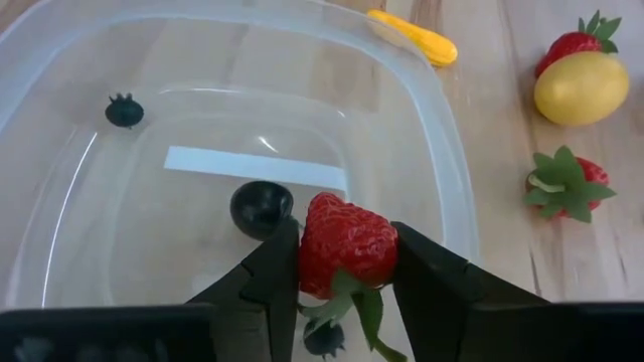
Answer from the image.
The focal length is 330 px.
Of the statements the leafy strawberry at (349, 237) is nearer or the dark berry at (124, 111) is nearer, regarding closeness to the lens, which one is an error? Format: JSON
Answer:
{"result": "the dark berry is nearer"}
In the image, which direction should the leafy strawberry at (349, 237) be nudged to increase its distance from the dark berry, right or left? Format: JSON
Answer:
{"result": "right"}
Imagine arms parked at each side of the frame. Which arm, left or right, would need to stretch more to reach the red strawberry at (589, 39)? Format: JSON
Answer:
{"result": "left"}
Which arrow key, left or right, moves a cursor on this image from the dark berry toward the leafy strawberry at (349, 237)? Format: JSON
Answer:
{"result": "right"}
Scanning upward from the bottom edge of the image, which of the leafy strawberry at (349, 237) or the red strawberry at (589, 39) do you hit first? Format: JSON
Answer:
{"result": "the leafy strawberry"}
If the camera faces along -z, as in OpenGL, which would have the larger z coordinate, the dark berry or the leafy strawberry at (349, 237)? Format: JSON
Answer:
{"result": "the leafy strawberry"}
